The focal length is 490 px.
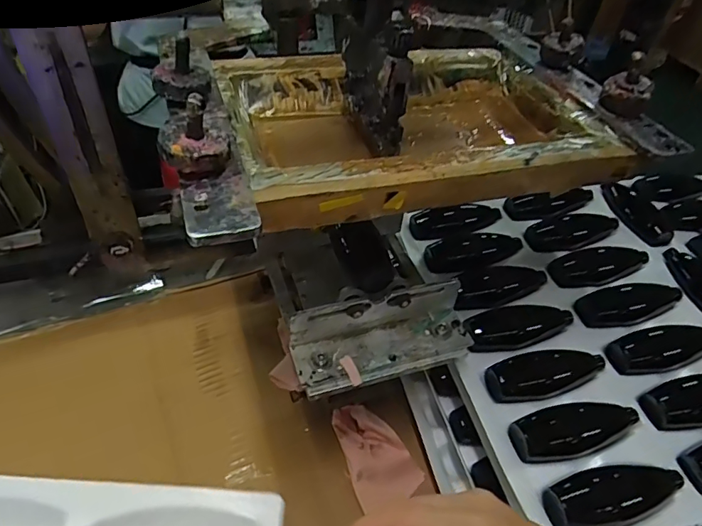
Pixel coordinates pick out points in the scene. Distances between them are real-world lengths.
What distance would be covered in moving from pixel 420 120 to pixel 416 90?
33mm

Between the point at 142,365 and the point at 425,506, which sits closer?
the point at 425,506

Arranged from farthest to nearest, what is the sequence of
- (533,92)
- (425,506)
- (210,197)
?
(533,92) > (425,506) > (210,197)

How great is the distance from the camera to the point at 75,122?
0.447 meters

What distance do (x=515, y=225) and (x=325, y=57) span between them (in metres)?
0.296

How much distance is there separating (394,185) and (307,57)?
15.9 centimetres

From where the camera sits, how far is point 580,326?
18.04 inches

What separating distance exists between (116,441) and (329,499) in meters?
0.204

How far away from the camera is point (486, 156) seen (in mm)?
278

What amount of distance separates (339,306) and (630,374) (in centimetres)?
27.1

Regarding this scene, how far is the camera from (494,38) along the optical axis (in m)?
0.399

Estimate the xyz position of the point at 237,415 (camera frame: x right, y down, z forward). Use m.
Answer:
(-0.112, 0.151, 0.480)

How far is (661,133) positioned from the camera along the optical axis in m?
0.303

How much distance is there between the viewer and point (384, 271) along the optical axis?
37.5cm

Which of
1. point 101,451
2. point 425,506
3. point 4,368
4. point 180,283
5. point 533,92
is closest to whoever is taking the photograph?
point 425,506

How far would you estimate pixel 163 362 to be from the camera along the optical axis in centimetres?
51.9

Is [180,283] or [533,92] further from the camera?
[180,283]

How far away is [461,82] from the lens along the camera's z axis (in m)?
0.377

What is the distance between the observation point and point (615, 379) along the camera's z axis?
41.9cm

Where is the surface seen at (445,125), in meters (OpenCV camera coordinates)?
(0.067, -0.097, 0.342)

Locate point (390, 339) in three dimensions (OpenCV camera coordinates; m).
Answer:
(0.031, 0.060, 0.381)

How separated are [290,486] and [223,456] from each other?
68mm
